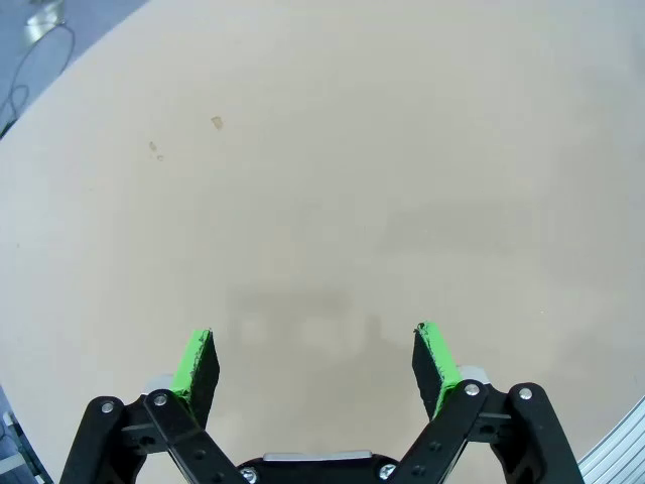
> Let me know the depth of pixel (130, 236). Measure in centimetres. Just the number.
27.1
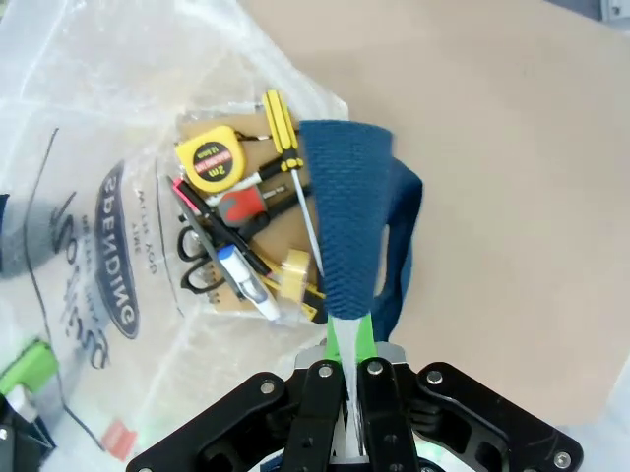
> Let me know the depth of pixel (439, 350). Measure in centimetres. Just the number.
41.3
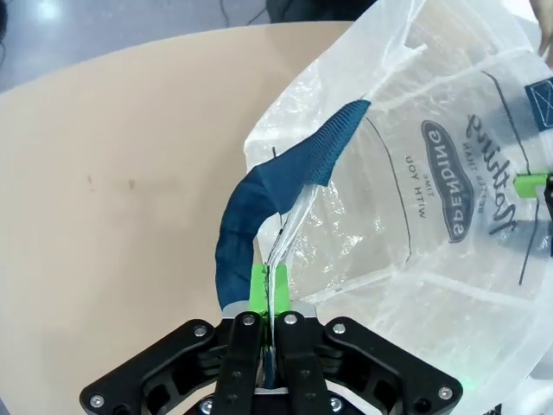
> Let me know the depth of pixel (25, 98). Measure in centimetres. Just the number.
33.0
